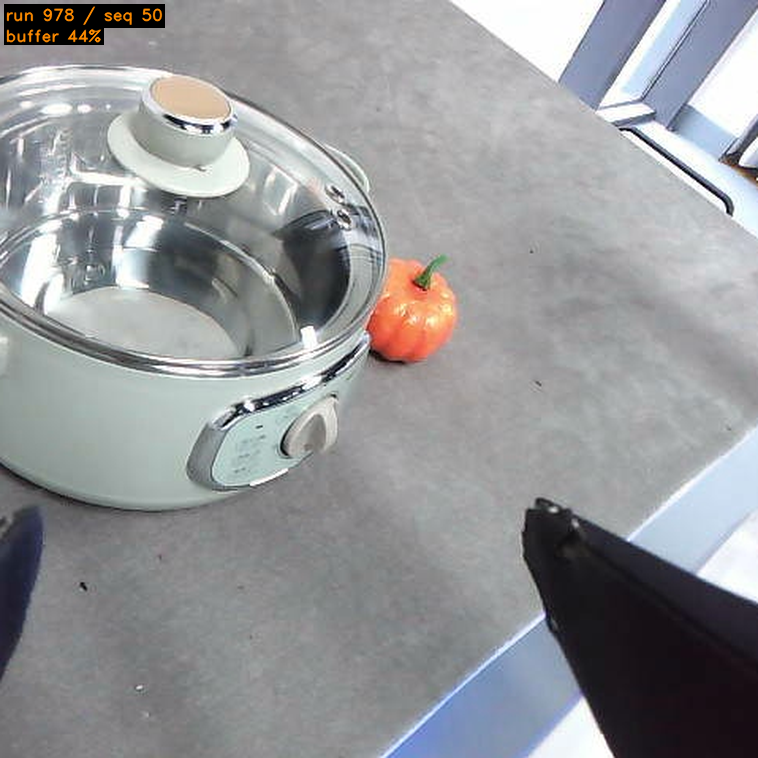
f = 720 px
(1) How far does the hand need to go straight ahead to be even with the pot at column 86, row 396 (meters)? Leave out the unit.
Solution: 0.183
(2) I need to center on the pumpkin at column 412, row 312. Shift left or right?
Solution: right
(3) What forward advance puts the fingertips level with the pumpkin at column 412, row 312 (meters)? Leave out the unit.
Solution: 0.391
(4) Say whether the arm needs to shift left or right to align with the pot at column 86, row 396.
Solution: left
